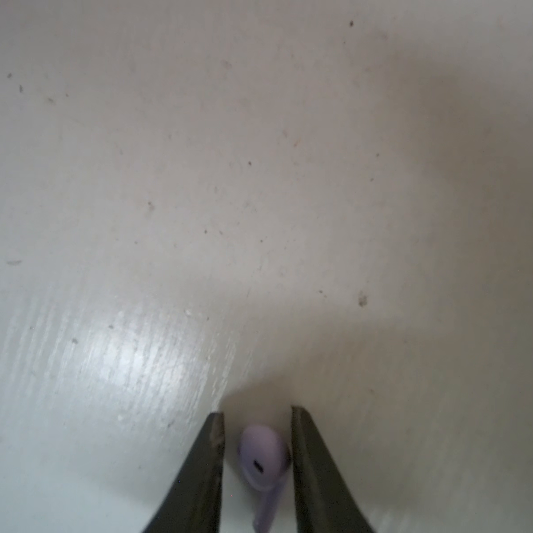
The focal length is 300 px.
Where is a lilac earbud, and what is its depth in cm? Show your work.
Location: (263, 450)
Edge pixels: (257, 424), (276, 510)
Apparent size = sqrt((276 - 257)**2 + (510 - 424)**2) = 88 px
Actual size ~ 2.7 cm
Depth = focal length * actual size / apparent size = 300 * 2.7 / 88 = 9.2 cm
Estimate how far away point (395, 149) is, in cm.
9.4
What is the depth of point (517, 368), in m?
0.10
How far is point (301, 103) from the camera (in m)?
0.09
